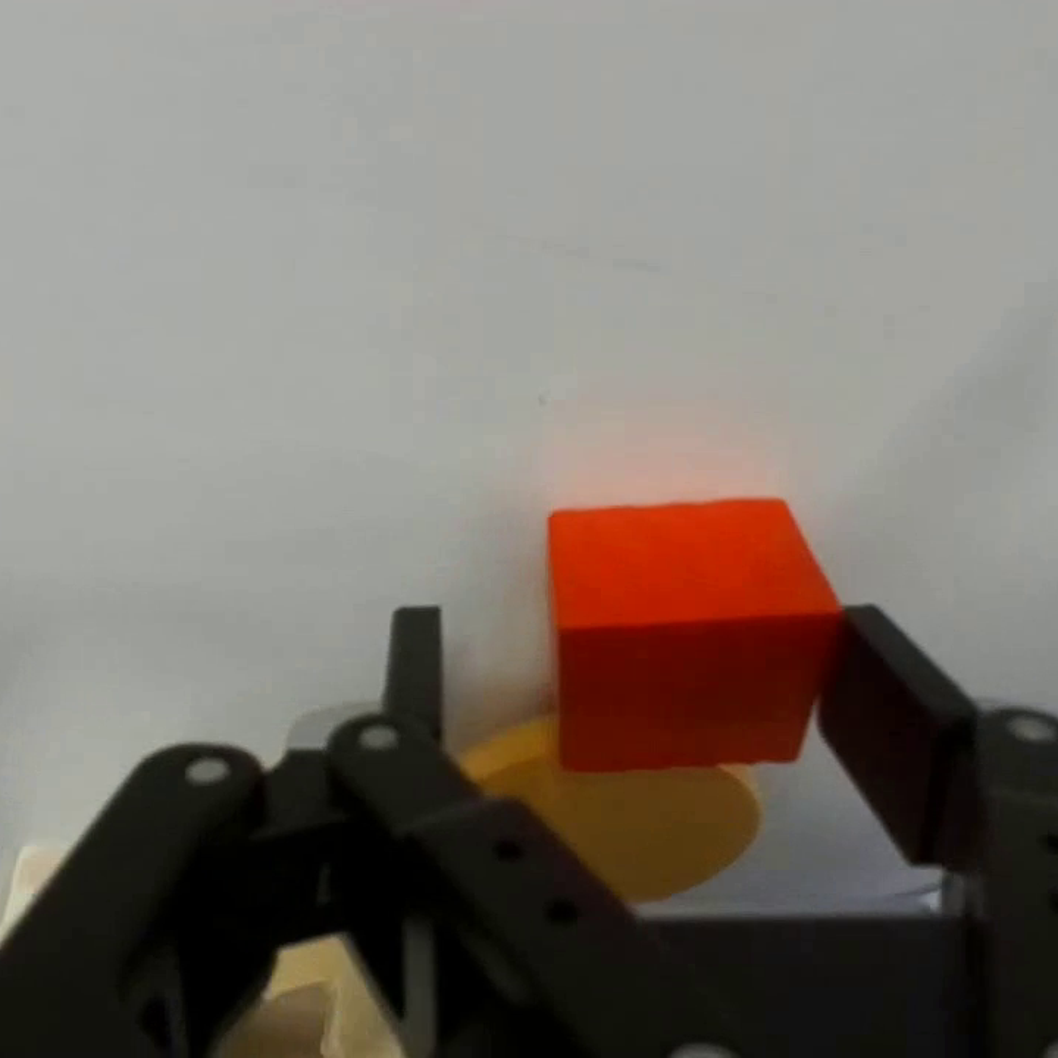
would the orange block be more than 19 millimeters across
Yes.
